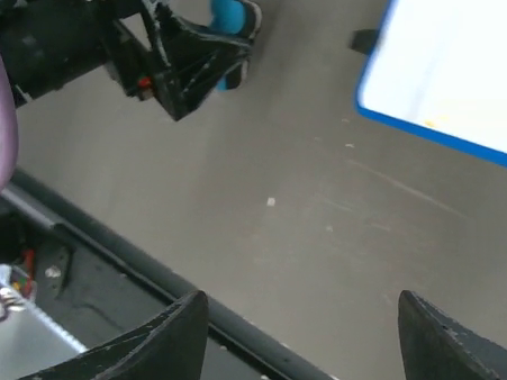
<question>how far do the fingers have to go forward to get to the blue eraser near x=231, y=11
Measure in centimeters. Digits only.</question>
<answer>25.2</answer>
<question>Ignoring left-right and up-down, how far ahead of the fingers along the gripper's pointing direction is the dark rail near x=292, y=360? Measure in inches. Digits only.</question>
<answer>4.0</answer>
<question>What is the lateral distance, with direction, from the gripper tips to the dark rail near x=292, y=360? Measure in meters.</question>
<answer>0.017 left</answer>
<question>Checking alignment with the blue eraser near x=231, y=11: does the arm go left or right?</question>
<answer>left</answer>
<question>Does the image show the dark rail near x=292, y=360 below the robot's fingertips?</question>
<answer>yes</answer>
